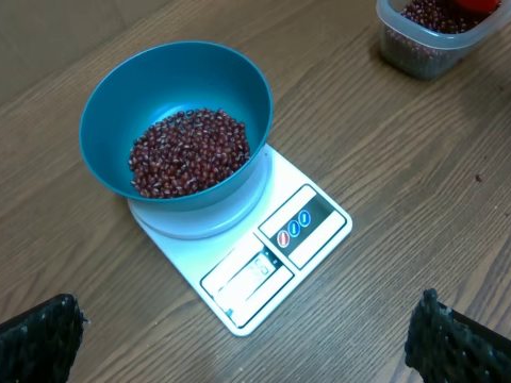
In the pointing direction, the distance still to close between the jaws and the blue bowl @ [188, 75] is twelve inches.
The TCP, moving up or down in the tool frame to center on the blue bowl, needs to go one inch up.
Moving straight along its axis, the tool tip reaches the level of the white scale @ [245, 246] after eight inches.
